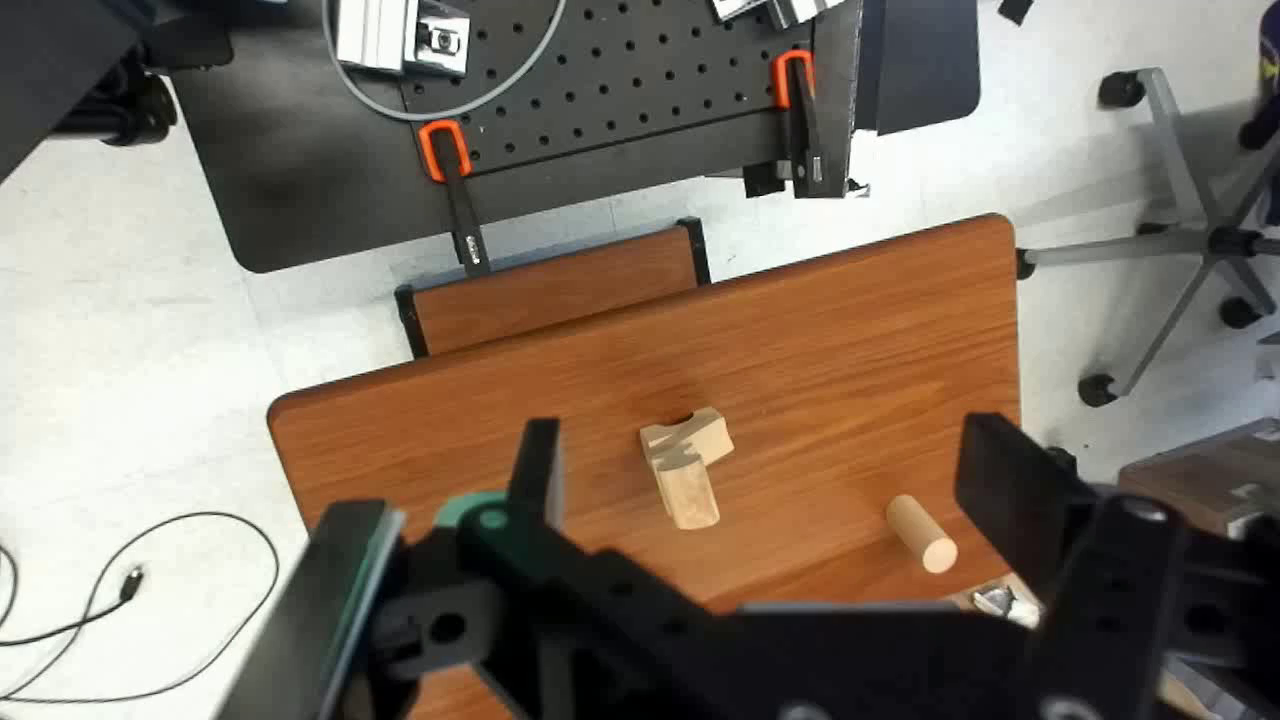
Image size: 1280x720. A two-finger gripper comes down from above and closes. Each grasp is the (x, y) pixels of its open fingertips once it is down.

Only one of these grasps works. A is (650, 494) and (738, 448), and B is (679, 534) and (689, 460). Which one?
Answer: A

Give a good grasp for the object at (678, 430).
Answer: [[649, 509], [742, 433]]

